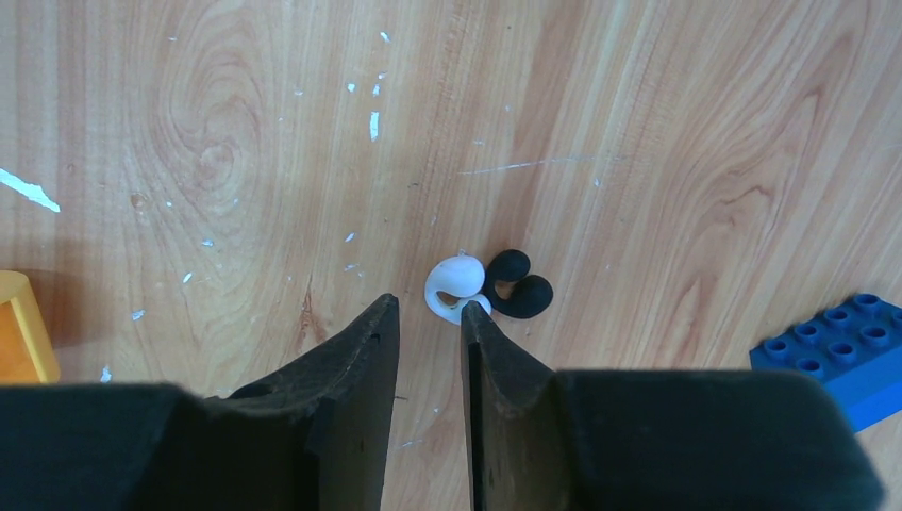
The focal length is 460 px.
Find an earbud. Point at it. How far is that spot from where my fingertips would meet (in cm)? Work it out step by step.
Where the fingertips would meet: at (428, 308), depth ≈ 14.9 cm
Earbud: at (528, 302), depth ≈ 16.8 cm
Ahead = object depth - fingertip depth = 16.8 - 14.9 = 1.9 cm
Right of the fingertips ≈ 3.6 cm
Down from the fingertips ≈ 0.0 cm
Straight-line distance = sqrt(ahead^2 + right^2 + down^2) = sqrt(1.9^2 + 3.6^2 + 0.0^2) = 4.1 cm
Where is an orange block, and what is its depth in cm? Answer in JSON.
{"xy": [29, 366], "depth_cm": 12.3}
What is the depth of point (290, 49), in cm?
13.3
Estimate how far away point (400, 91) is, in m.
0.14
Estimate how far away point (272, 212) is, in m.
0.15
